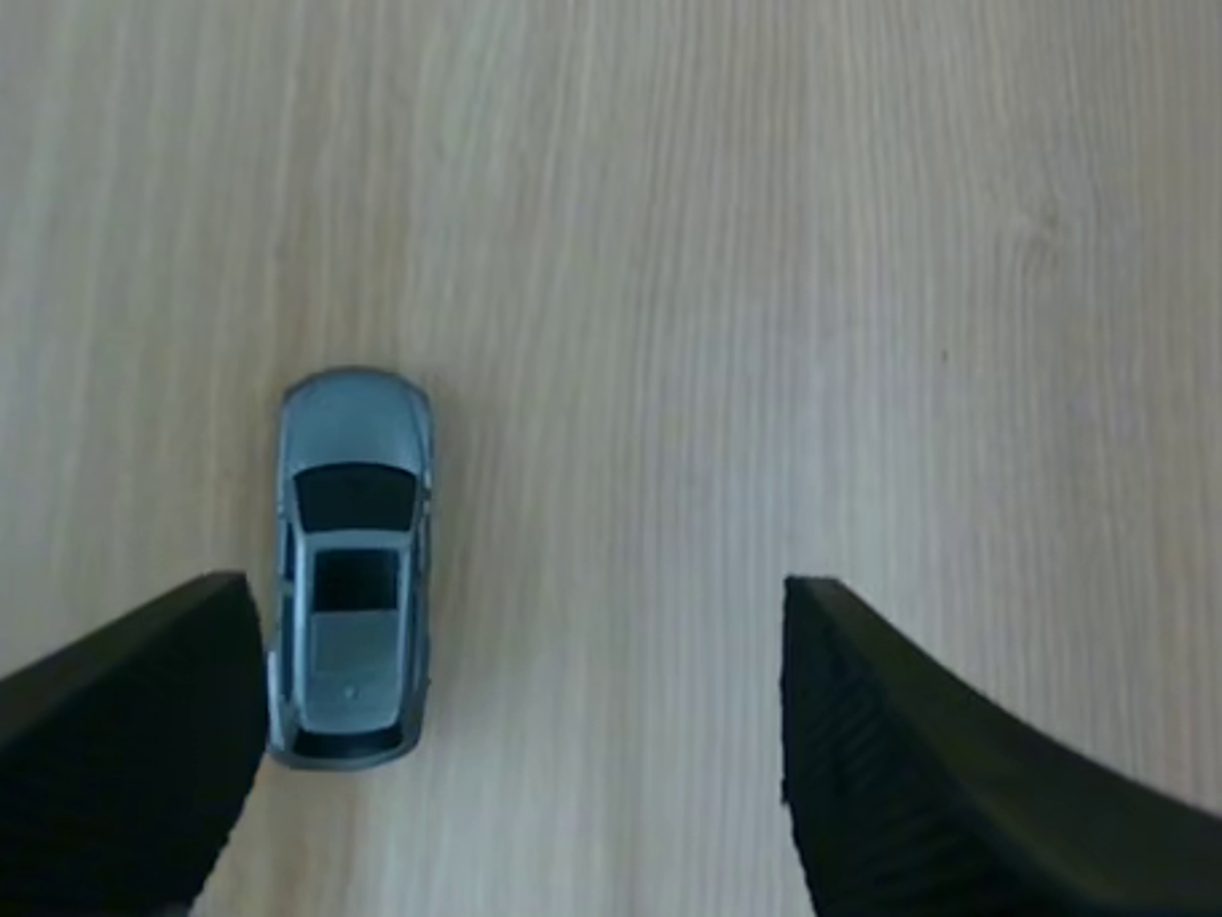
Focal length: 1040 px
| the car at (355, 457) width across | 24 millimetres |
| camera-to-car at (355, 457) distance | 179 millimetres |
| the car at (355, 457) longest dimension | 67 millimetres |
